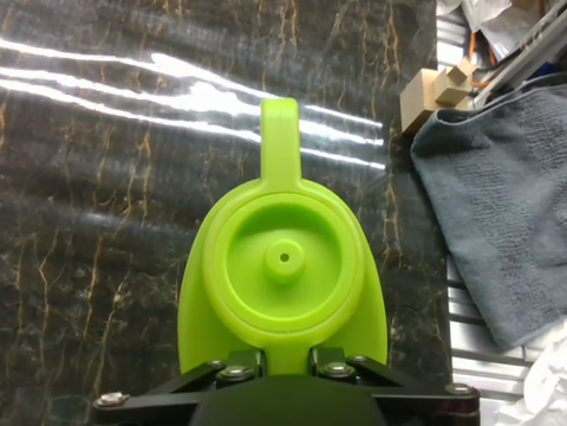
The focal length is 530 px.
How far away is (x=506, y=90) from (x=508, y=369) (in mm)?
361

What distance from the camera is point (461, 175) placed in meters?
0.678

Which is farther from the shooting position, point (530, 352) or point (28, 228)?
point (530, 352)

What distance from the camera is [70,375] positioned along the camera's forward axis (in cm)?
49.8

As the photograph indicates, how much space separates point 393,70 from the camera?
0.729 meters

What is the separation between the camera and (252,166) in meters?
0.620

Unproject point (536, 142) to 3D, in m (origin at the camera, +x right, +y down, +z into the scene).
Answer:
(0.342, -0.095, 0.715)

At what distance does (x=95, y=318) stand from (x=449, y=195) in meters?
0.430

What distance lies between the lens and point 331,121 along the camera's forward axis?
0.672m

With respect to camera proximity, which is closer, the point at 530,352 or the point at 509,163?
the point at 530,352

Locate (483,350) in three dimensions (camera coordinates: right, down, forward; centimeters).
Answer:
(23.2, 15.9, 61.6)

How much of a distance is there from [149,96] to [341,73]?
0.252 metres

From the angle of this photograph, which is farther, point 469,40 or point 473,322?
point 469,40

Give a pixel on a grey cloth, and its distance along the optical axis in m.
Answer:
(529, 201), 0.680 m

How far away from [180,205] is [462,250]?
33.5 cm

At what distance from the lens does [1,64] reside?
0.584 meters

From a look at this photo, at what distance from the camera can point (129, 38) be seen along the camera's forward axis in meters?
0.637

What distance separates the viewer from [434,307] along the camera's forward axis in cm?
61.8
